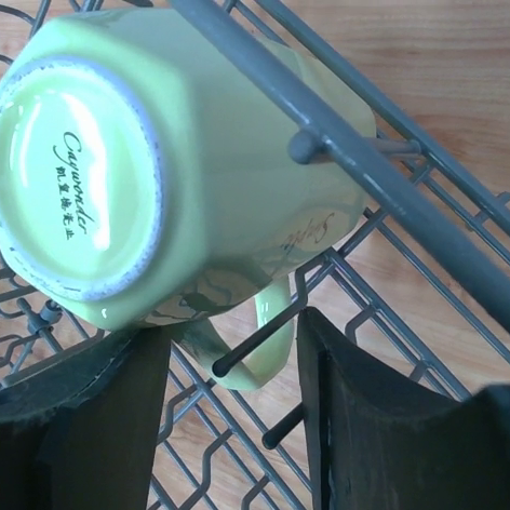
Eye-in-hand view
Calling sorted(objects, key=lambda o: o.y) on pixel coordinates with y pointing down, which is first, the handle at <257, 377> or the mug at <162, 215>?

The mug.

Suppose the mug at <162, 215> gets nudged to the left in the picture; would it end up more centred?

No.

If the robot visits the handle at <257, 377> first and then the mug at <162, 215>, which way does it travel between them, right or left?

Left.

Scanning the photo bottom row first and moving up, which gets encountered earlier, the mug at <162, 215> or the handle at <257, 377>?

The handle.

